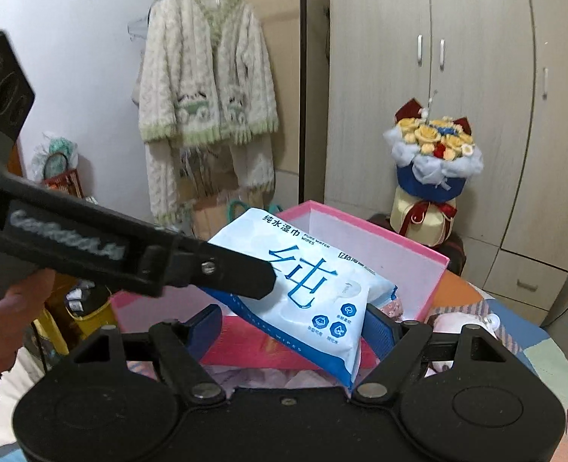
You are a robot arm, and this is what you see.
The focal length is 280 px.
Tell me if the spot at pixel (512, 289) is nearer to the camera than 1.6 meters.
yes

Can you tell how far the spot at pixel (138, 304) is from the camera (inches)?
9 inches

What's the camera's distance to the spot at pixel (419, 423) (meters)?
0.04 meters

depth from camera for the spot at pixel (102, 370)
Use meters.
0.05 meters

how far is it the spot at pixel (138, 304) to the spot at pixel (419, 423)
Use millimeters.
261 millimeters

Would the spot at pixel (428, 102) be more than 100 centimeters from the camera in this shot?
no

